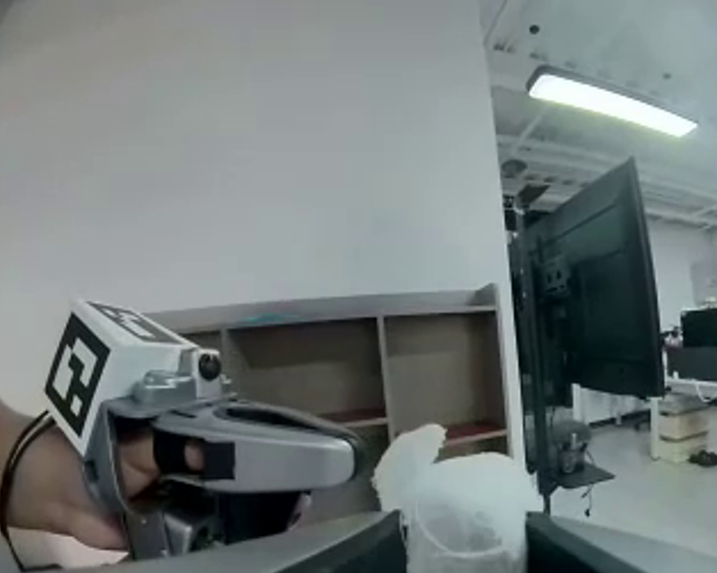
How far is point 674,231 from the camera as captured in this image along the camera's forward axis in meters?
3.327

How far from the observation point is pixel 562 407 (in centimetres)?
325.3

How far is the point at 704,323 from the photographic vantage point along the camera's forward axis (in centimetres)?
162.4

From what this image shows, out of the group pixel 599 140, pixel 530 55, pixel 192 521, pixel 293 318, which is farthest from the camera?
pixel 599 140

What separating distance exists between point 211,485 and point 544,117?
2997 mm

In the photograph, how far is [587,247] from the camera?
0.992 meters

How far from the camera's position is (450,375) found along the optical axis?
0.803 meters

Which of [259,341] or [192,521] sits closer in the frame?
[192,521]

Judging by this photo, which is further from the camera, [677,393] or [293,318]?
[677,393]

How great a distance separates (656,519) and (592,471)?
1.036m

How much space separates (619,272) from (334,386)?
34.46 inches

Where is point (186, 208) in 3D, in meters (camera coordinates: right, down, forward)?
(-0.440, -0.200, 0.902)

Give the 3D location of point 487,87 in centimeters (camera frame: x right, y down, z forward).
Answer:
(35.3, -62.9, 96.7)

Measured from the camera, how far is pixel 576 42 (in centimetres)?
160.9

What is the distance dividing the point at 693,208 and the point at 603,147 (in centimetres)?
209.2

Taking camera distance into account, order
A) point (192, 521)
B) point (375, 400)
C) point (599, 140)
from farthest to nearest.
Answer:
point (599, 140), point (375, 400), point (192, 521)

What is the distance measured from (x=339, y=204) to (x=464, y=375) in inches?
20.86

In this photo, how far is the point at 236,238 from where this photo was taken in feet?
2.894

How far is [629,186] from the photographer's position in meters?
0.785

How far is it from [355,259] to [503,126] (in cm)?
225.3

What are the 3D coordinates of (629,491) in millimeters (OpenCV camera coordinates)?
(1833, 1448, 1626)

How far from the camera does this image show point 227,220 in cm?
89.3

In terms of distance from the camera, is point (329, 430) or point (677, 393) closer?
point (329, 430)
